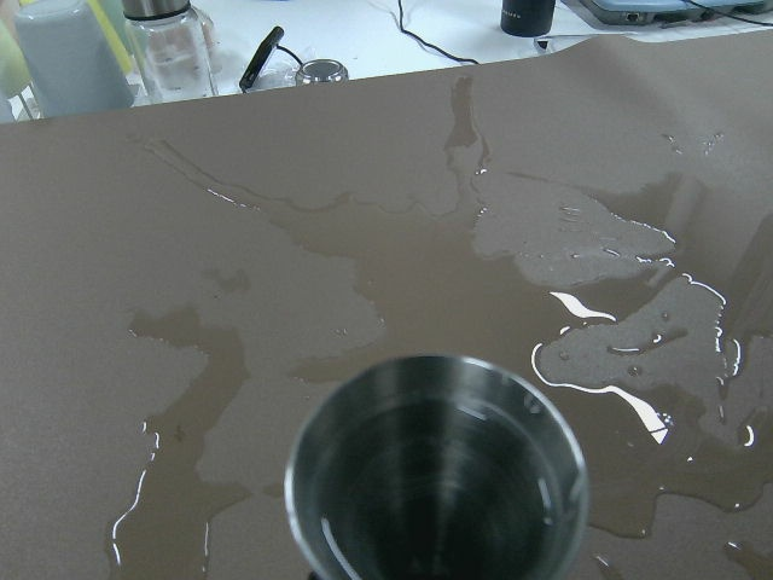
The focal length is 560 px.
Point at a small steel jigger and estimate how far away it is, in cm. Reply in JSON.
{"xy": [436, 477], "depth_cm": 11.8}
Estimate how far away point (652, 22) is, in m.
0.790
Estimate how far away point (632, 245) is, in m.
0.301
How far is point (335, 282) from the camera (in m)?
0.289
